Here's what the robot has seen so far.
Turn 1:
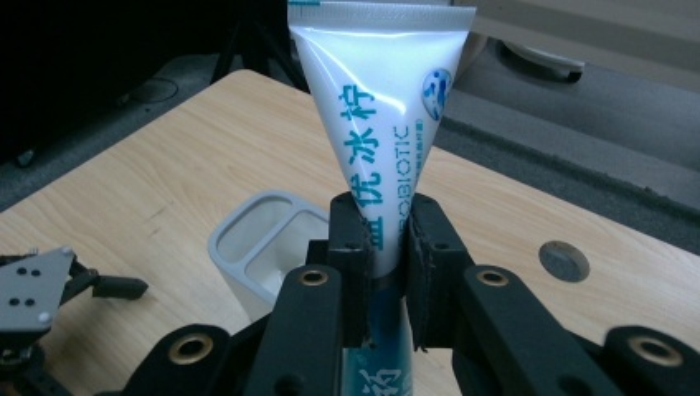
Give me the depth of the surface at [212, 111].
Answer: ~53.2 cm
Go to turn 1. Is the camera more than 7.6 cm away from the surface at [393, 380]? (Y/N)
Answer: Y
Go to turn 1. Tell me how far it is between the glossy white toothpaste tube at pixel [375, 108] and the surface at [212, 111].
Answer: ~50.9 cm
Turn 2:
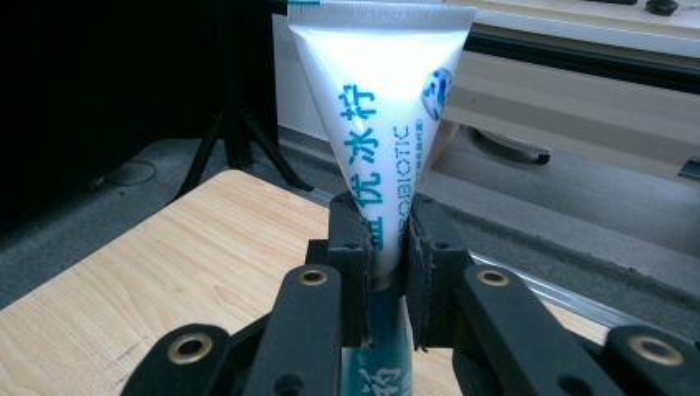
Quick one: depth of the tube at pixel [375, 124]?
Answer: ~8.3 cm
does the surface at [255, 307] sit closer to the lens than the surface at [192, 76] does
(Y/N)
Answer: Y
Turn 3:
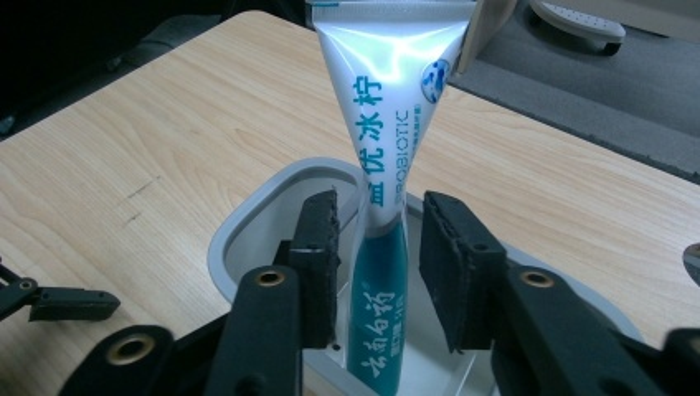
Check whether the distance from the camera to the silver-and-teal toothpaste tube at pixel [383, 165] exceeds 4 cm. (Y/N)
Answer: Y
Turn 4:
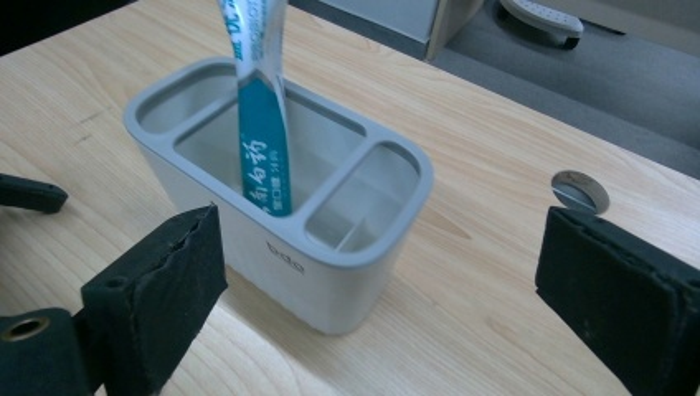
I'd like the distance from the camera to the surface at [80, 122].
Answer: ~32.3 cm
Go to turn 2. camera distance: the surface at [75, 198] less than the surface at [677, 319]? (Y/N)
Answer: N
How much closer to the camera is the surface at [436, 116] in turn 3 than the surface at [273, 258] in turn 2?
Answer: 8.5 cm
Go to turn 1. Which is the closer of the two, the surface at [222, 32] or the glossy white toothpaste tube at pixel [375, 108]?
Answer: the glossy white toothpaste tube at pixel [375, 108]
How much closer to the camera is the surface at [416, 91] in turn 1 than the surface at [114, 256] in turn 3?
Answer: 17.4 cm
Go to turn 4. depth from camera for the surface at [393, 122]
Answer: ~35.1 cm
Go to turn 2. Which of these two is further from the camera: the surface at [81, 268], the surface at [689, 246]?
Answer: the surface at [689, 246]
